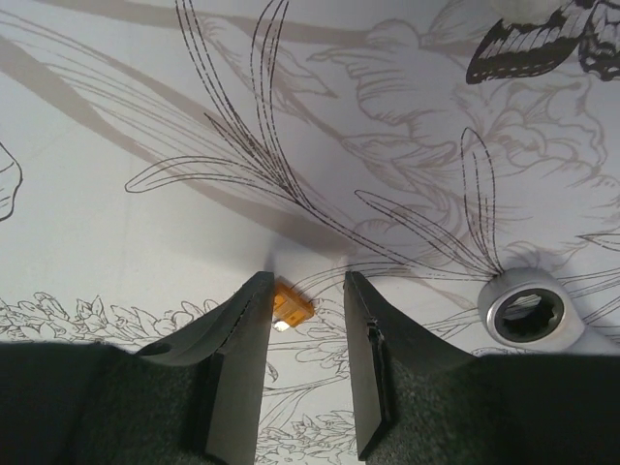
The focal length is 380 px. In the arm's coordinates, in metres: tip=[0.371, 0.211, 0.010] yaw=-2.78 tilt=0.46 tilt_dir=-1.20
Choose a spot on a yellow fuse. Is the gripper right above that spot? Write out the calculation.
Yellow fuse: pixel (292, 310)
Going straight down, the gripper lands at: (298, 276)
Offset right in the picture ≈ -0.003 m
Offset up in the picture ≈ -0.015 m
Picture right, in the arm's axes = (cos(yaw), sin(yaw)) = (cos(-2.78), sin(-2.78)) = (-0.935, -0.354)
Picture up, in the arm's axes = (-sin(yaw), cos(yaw)) = (0.354, -0.935)
Move = offset right × picture right + offset up × picture up = -0.003 × (-0.935, -0.354) + (-0.015) × (0.354, -0.935) = (-0.003, 0.015) m
New position = tip + move = (0.371, 0.211) + (-0.003, 0.015) = (0.368, 0.226) m
Distance to move = √((-0.003)² + 0.015²) = 0.015 m
Lined up (within 0.02 m)? 0.015 < 0.02, so yes
